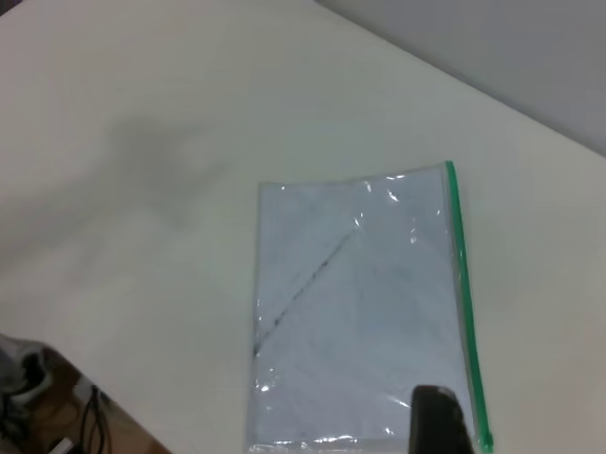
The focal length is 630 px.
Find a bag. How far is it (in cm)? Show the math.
Location: (350, 315)
Edge pixels: (253, 308), (472, 308)
Size in the image = 472 − 253 = 219 px
Real size ≈ 23.4 cm
Depth = focal length × real size / size in the image = 630 × 23.4 / 219 = 67.3 cm
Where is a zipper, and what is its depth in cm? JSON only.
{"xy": [465, 303], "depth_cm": 68.3}
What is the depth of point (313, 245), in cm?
72.7
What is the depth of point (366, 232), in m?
0.732
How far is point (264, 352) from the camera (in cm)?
66.7
